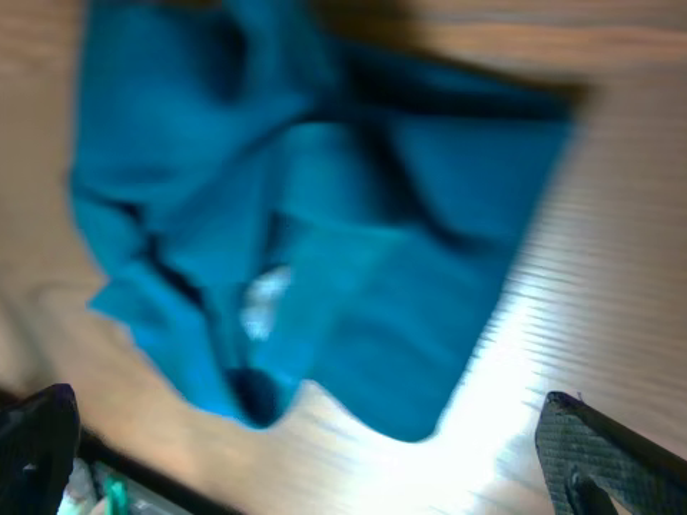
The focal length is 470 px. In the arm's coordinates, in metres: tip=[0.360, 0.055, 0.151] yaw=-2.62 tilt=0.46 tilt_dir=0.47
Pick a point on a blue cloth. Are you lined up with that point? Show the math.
Blue cloth: pixel (404, 129)
Where the gripper would land: (446, 225)
Offset right in the image ~ -0.023 m
Offset up in the image ~ 0.040 m
Image right, in the arm's axes = (cos(yaw), sin(yaw)) = (cos(-2.62), sin(-2.62)) = (-0.867, -0.498)
Image up, in the arm's axes = (-sin(yaw), cos(yaw)) = (0.498, -0.867)
Move = offset right * image right + offset up * image up = -0.023 * (-0.867, -0.498) + 0.040 * (0.498, -0.867) = (0.040, -0.023) m
Goal = tip + move = (0.360, 0.055) + (0.040, -0.023) = (0.400, 0.032) m
Distance to move = sqrt(0.040**2 + (-0.023)**2) = 0.046 m
Lined up (within 0.02 m)? 0.046 >= 0.02, so no
